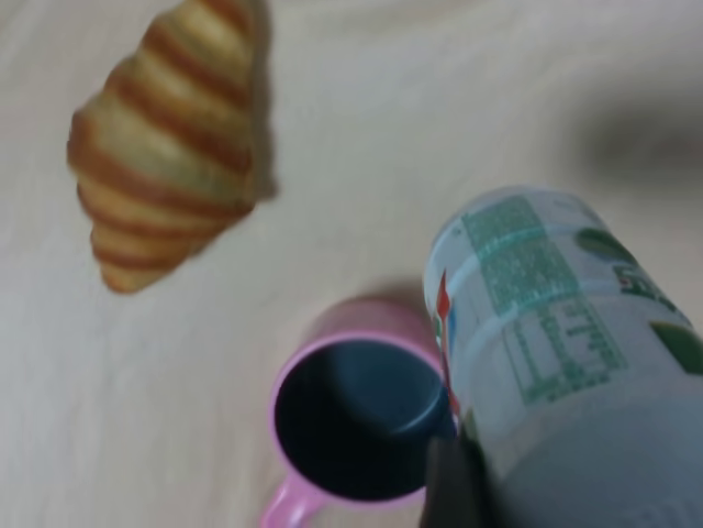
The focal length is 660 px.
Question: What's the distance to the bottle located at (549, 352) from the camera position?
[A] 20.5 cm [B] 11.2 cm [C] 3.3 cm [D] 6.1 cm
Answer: [B]

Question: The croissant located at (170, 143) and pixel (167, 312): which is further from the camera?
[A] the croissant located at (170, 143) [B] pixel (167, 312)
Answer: [B]

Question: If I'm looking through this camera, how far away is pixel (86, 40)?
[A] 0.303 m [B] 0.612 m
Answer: [A]

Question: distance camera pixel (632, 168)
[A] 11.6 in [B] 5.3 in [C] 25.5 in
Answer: [A]

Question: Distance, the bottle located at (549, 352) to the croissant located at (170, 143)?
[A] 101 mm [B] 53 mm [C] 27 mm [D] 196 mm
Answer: [D]

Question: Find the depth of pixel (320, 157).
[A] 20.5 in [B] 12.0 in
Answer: [B]

